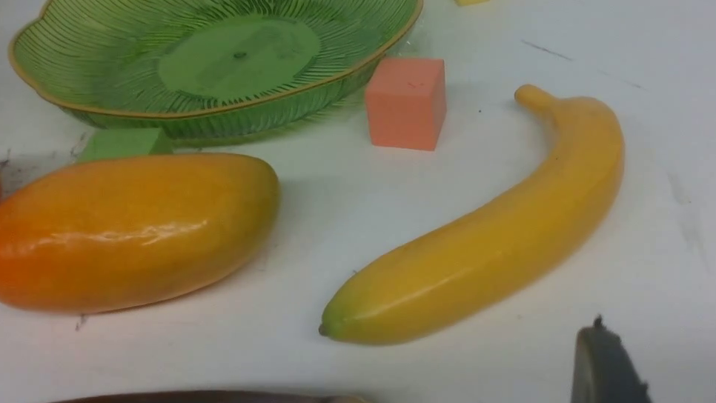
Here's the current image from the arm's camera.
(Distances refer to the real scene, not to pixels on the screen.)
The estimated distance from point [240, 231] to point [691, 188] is 20.8cm.
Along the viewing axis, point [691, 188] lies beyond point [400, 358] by 4.9cm.
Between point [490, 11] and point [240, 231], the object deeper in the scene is point [490, 11].
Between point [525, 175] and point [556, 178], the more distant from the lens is point [525, 175].
